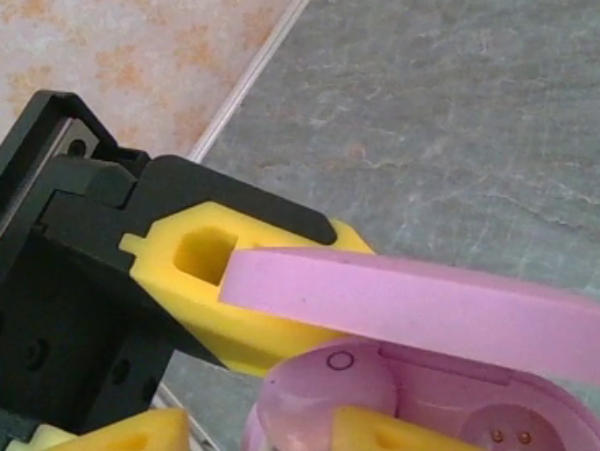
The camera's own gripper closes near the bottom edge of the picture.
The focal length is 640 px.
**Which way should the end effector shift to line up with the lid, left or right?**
Right.

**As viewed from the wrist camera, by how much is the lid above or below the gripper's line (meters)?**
Up: 0.03 metres.

